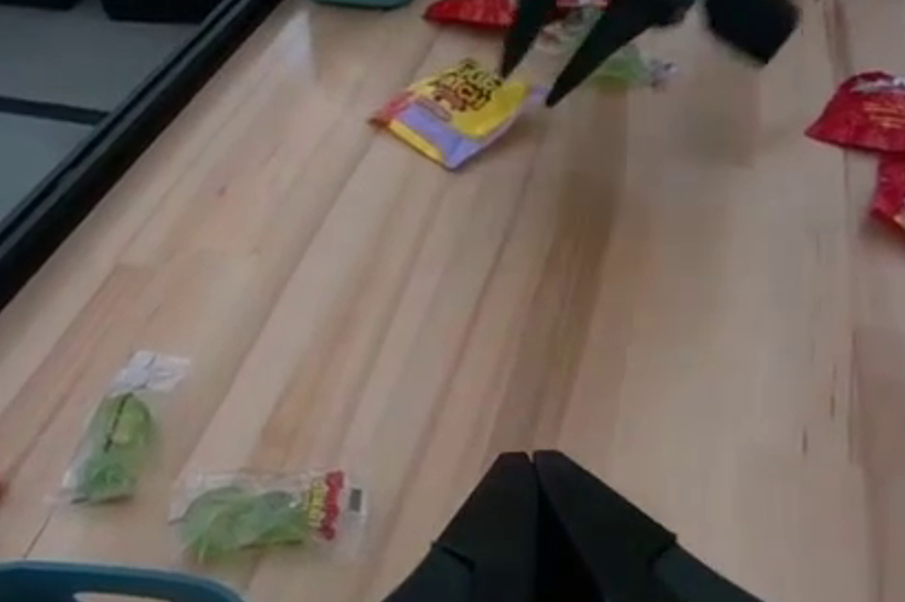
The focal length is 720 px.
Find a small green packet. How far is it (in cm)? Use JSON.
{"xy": [113, 455], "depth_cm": 27.9}
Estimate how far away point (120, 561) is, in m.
0.260
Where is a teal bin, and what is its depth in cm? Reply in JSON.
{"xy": [16, 598], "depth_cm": 19.7}
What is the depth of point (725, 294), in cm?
32.5
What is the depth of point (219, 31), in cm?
47.4
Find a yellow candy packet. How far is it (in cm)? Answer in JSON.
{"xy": [458, 109], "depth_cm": 40.7}
